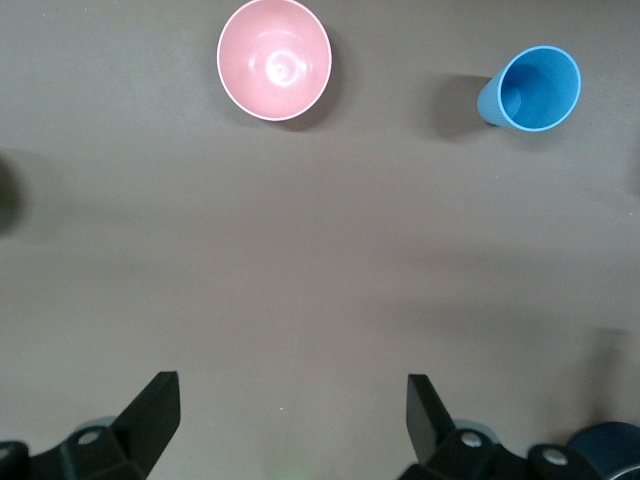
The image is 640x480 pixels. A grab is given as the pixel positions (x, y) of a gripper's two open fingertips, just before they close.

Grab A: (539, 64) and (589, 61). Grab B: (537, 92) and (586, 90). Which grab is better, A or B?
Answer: B

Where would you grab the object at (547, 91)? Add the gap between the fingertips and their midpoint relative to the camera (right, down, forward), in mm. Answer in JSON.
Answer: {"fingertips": [[511, 135], [523, 48]], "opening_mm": 90, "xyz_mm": [214, -163, 422]}

